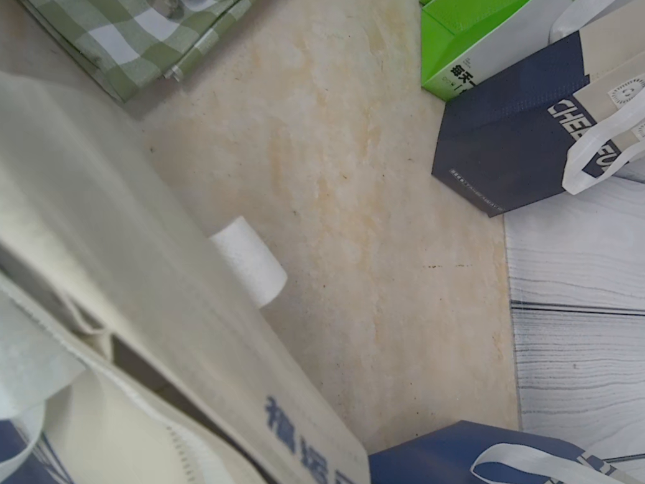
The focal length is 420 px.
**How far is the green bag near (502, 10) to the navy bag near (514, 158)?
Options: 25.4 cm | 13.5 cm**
13.5 cm

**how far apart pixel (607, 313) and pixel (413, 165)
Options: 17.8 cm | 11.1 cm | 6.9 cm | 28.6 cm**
28.6 cm

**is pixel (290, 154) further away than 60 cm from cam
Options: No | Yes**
No

